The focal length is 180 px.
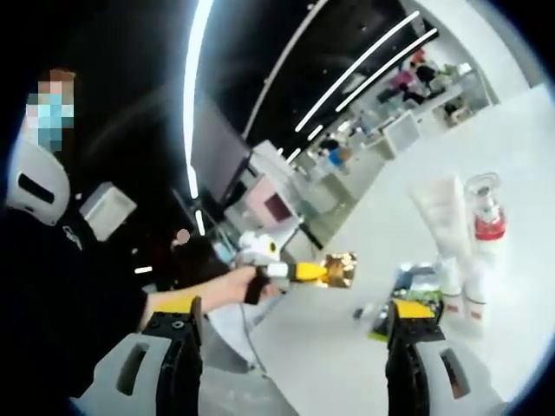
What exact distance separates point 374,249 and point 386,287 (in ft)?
0.51

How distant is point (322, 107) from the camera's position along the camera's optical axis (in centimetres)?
460.7

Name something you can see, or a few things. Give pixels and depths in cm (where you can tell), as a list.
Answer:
- red band [489, 231]
- white tube [437, 217]: 13.8 cm
- dark packet [416, 276]: 25.5 cm

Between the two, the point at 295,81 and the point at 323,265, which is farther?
the point at 295,81

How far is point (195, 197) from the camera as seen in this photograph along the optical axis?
4.33 meters

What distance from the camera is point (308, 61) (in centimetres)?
259.3

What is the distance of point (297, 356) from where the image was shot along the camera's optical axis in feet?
0.98

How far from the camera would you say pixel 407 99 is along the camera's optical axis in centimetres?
272.3

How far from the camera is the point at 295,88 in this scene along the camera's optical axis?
333.6 cm

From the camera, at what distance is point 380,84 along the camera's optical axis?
3.50 meters

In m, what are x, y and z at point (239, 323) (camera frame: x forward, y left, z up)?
(0.604, 0.188, -0.408)

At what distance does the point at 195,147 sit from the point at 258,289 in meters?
0.82

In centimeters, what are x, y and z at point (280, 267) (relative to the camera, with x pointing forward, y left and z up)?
(30.5, 1.4, -8.5)

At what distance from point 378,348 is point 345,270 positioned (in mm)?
141

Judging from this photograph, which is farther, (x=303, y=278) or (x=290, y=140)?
(x=290, y=140)

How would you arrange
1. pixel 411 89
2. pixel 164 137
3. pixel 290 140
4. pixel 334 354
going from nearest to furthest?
pixel 334 354 → pixel 164 137 → pixel 411 89 → pixel 290 140

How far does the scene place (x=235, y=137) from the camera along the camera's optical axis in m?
0.55

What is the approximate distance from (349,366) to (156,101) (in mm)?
2696
